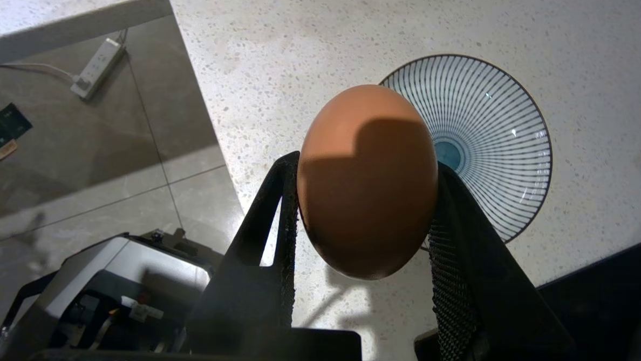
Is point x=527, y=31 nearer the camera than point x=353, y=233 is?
no
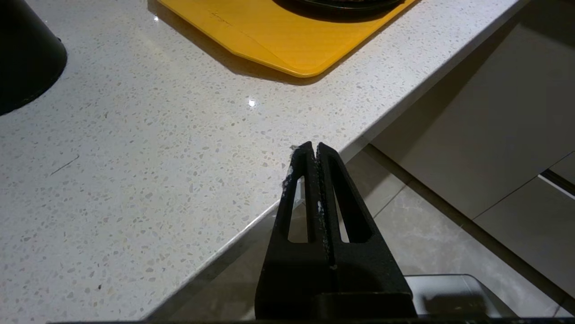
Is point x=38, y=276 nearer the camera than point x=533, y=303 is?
yes
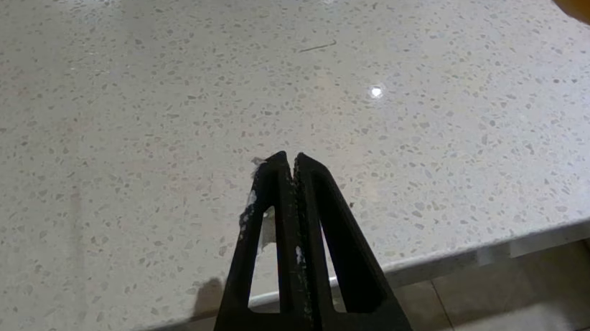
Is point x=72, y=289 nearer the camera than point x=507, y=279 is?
yes
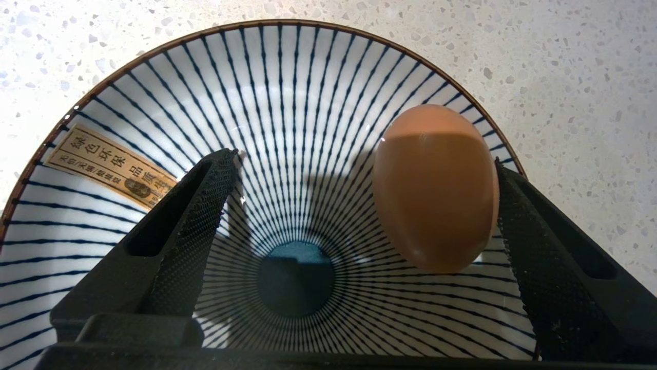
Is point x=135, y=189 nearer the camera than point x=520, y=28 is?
yes
